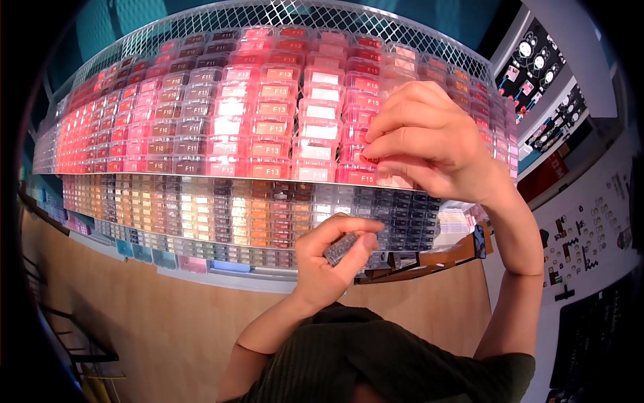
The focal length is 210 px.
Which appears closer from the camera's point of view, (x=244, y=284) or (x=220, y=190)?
(x=220, y=190)

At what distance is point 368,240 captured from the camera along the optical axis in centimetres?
20.2

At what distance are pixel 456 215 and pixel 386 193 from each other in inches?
13.87

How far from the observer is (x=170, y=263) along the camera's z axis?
2.323ft

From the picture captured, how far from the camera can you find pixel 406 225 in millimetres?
455

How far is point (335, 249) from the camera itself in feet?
0.730

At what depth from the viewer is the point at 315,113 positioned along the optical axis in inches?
7.31

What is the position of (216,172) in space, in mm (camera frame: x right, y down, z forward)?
(-111, -26, 174)

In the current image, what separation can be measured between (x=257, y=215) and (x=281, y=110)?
0.883 feet

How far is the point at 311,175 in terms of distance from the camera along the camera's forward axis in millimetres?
189

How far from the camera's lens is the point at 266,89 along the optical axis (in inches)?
6.95

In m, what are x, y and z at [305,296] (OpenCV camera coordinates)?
(-0.031, 0.112, 0.220)

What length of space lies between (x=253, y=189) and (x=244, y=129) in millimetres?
236

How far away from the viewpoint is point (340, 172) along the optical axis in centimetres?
20.1

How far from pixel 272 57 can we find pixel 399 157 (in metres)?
0.169

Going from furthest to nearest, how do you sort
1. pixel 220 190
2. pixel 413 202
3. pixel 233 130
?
pixel 413 202 → pixel 220 190 → pixel 233 130

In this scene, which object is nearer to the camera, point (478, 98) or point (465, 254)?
point (478, 98)

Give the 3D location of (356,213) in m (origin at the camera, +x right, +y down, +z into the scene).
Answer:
(0.050, 0.029, 0.439)

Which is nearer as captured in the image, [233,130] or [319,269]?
[233,130]

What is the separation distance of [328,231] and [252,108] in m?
0.145

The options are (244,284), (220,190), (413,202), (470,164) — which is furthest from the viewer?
(244,284)

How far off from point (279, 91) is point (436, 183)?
0.554ft

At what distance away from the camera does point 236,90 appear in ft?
0.560
